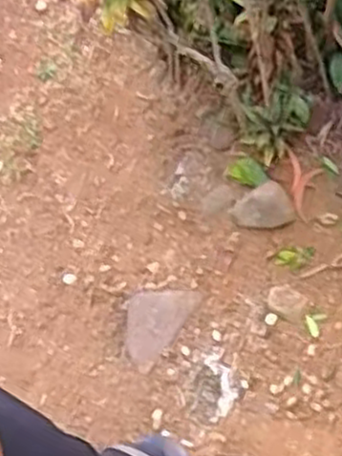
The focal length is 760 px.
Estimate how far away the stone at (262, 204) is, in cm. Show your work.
Endpoints: (235, 223), (287, 193)
Real size ≈ 12.4 cm
Apparent size = sqrt((287 - 235)^2 + (223 - 193)^2) = 60 px
Depth = focal length * real size / apparent size = 760 * 12.4 / 60 = 157.1 cm
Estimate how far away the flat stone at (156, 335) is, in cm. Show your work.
Endpoints: (196, 291), (140, 371)
Real size ≈ 18.9 cm
Apparent size = sqrt((196 - 140)^2 + (371 - 291)^2) = 98 px
Depth = focal length * real size / apparent size = 760 * 18.9 / 98 = 146.6 cm
